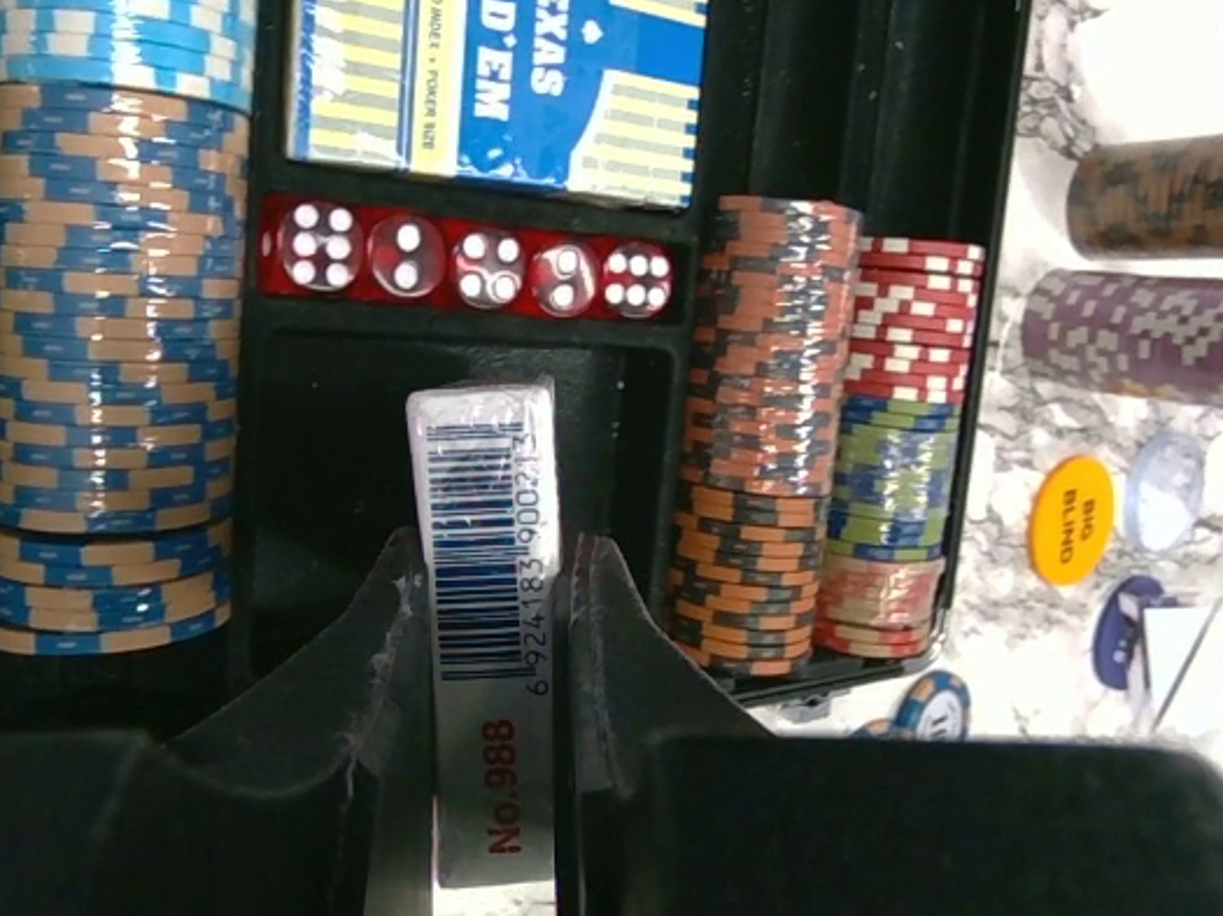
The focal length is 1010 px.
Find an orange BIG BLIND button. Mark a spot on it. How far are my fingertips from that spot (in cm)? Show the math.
Where the fingertips would meet: pixel (514, 557), depth ~ 14.9 cm
Orange BIG BLIND button: pixel (1072, 523), depth ~ 37.0 cm
Ahead = object depth - fingertip depth = 37.0 - 14.9 = 22.1 cm
Right of the fingertips ~ 19.5 cm
Down from the fingertips ~ 1.6 cm
Total distance = sqrt(ahead**2 + right**2 + down**2) = sqrt(22.1**2 + 19.5**2 + 1.6**2) = 29.5 cm
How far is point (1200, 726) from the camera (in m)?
0.460
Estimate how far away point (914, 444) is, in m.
0.251
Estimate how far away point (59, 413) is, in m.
0.151
